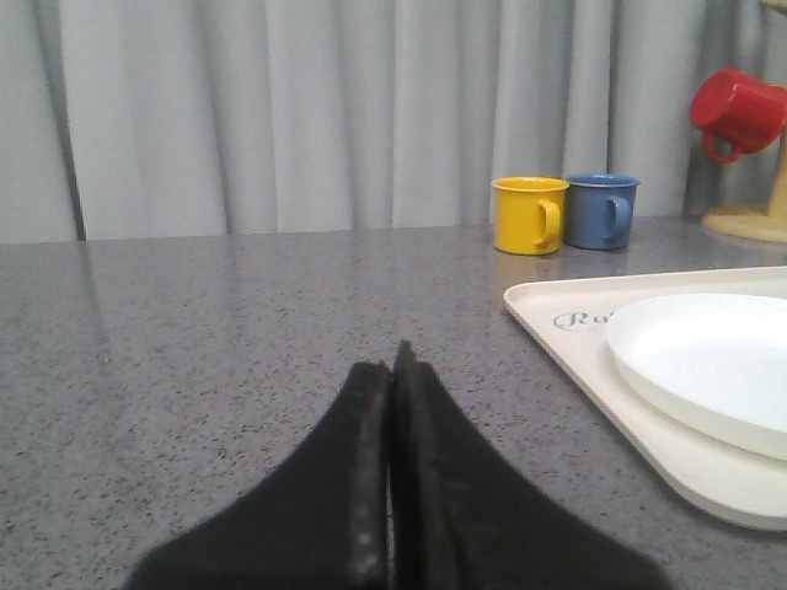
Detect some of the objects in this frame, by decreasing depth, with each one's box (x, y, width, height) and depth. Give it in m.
white curtain: [0, 0, 787, 242], 0.632 m
red mug: [690, 69, 97, 94], 0.620 m
blue mug: [563, 173, 76, 77], 0.596 m
yellow mug: [492, 177, 77, 77], 0.584 m
beige tray: [504, 267, 283, 263], 0.434 m
white plate: [606, 294, 181, 166], 0.358 m

